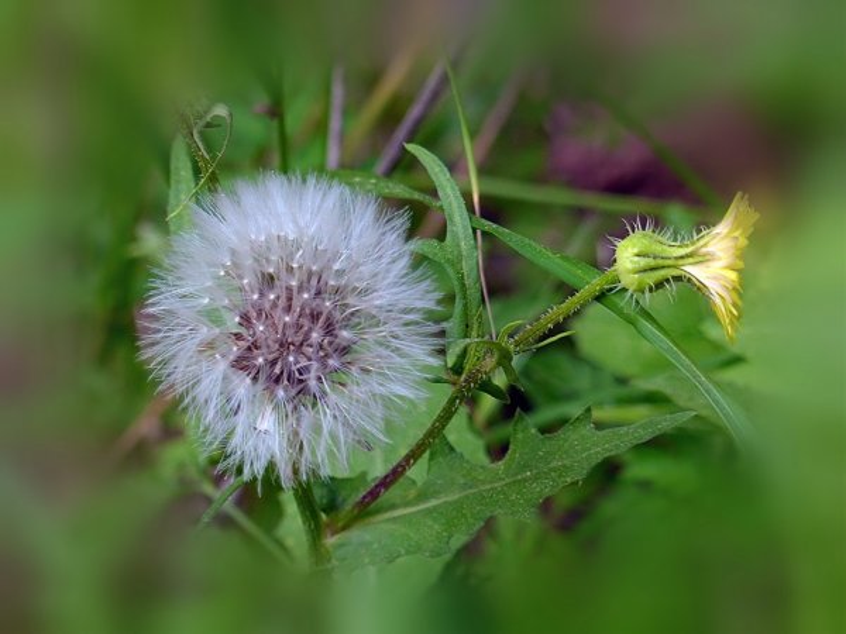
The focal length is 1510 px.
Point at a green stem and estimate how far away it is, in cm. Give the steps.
Position in the image: (467, 390)
Edge pixels: (332, 529), (611, 269)
Size in the image = sqrt((611 - 332)**2 + (529 - 269)**2) = 381 px
Physical size ~ 4.3 cm
Distance = focal length * physical size / size in the image = 1510 * 4.3 / 381 = 17.0 cm
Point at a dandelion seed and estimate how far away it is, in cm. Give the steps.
Position in the image: (286, 331)
Edge pixels: (258, 475), (312, 179)
Size in the image = sqrt((312 - 258)**2 + (475 - 179)**2) = 301 px
Physical size ~ 3.4 cm
Distance = focal length * physical size / size in the image = 1510 * 3.4 / 301 = 17.1 cm
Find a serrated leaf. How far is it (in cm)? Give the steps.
Position in the image: (485, 488)
Edge pixels: (333, 552), (691, 414)
Size in the image = sqrt((691 - 333)**2 + (552 - 414)**2) = 384 px
Physical size ~ 4.5 cm
Distance = focal length * physical size / size in the image = 1510 * 4.5 / 384 = 17.7 cm
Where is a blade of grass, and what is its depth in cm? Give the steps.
Position in the image: (619, 309)
Edge pixels: (382, 179), (752, 430)
Size in the image = sqrt((752 - 382)**2 + (430 - 179)**2) = 447 px
Physical size ~ 5.1 cm
Distance = focal length * physical size / size in the image = 1510 * 5.1 / 447 = 17.2 cm
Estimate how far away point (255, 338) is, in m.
0.166
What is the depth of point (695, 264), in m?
0.158
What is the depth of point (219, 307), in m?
0.168
